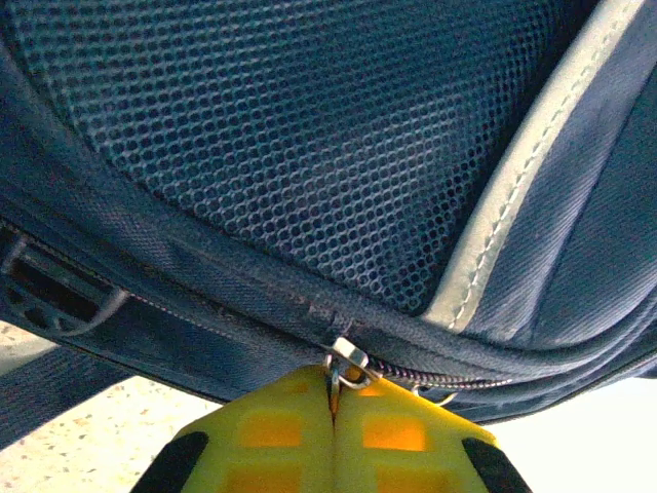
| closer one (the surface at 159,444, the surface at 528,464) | the surface at 159,444 |
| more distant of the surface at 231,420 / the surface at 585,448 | the surface at 585,448 |
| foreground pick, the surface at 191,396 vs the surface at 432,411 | the surface at 432,411 |
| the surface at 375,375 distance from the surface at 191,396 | 12.3 centimeters |
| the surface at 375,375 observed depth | 7.9 centimeters |
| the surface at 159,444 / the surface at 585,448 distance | 21.6 centimeters |
